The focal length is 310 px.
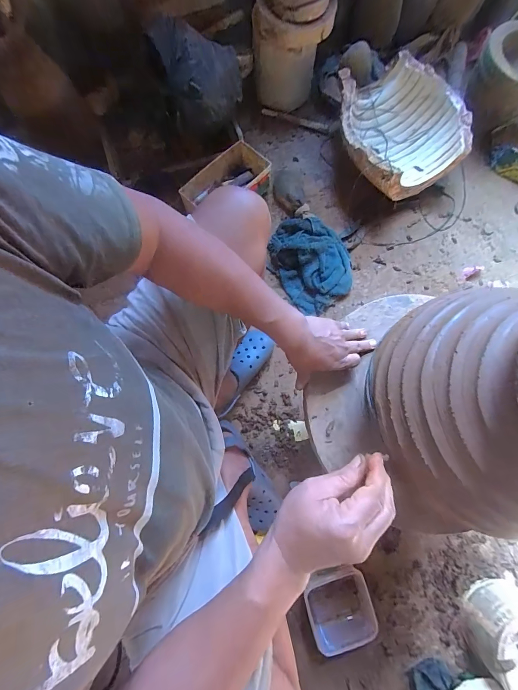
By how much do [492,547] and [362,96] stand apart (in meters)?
1.225

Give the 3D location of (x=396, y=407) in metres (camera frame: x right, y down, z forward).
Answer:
(0.153, 0.070, 0.346)

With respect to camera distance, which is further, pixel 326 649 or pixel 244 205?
pixel 326 649

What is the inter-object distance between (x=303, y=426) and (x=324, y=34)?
3.184 ft

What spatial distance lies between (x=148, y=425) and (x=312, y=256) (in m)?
0.669

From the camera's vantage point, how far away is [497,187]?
0.928 m

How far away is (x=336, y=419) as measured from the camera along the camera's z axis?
0.535 meters

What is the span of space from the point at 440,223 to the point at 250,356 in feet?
2.222

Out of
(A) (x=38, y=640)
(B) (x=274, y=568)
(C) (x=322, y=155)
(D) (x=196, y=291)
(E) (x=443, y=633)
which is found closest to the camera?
(A) (x=38, y=640)

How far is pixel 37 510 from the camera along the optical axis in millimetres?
175

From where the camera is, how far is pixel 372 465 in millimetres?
319

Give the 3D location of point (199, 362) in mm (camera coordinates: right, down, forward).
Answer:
(-102, 30, 539)

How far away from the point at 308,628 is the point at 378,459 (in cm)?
66.8

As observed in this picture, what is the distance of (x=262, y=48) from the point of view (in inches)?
32.19

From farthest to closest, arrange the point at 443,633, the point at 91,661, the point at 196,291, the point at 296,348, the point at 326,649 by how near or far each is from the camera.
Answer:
the point at 443,633 > the point at 326,649 > the point at 296,348 > the point at 196,291 > the point at 91,661

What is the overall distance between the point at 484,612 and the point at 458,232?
92.3cm

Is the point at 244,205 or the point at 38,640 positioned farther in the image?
the point at 244,205

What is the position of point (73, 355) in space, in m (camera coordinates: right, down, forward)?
(-0.123, 0.007, 0.209)

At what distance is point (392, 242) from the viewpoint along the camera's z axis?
0.892 meters

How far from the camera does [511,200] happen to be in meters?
0.924

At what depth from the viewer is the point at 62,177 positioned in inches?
9.19

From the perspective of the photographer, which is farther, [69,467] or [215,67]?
[215,67]

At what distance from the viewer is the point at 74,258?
246mm
